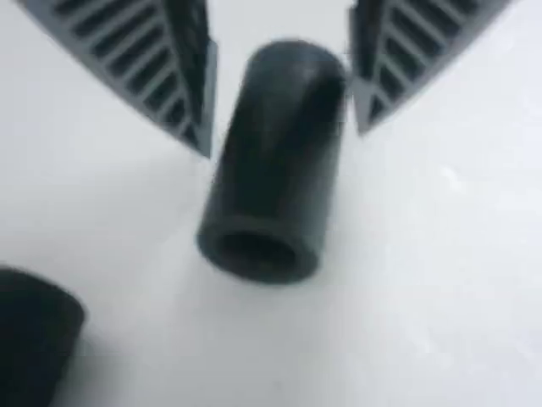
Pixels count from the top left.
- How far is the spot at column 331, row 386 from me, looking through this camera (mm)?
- 189 mm
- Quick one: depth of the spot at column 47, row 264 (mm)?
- 159 mm
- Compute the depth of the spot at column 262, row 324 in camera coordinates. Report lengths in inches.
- 6.7 in
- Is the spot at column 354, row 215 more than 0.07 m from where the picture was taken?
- yes
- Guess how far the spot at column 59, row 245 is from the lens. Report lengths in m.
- 0.154 m
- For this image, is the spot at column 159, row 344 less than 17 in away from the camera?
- yes
